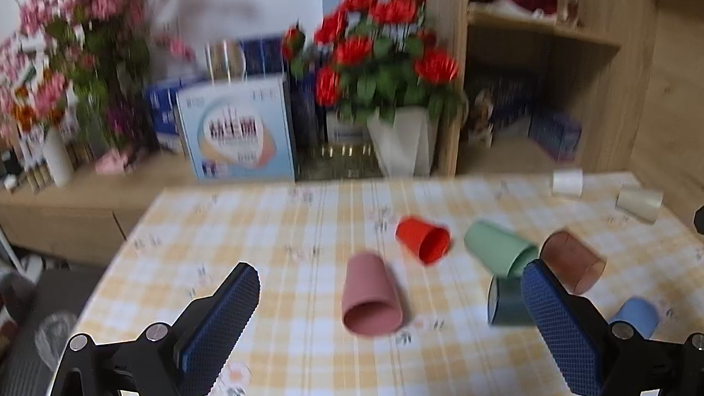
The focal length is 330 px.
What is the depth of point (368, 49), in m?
0.506
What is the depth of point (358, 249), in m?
0.514
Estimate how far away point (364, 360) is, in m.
0.338
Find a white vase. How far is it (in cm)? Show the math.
Position in the image: (404, 141)
Edges: (373, 144), (435, 140)
Span in pixels = √((435 - 373)² + (144 - 140)²) = 62 px
True span ≈ 13.4 cm
Distance = focal length × true span / span in pixels = 330 × 13.4 / 62 = 71.3 cm
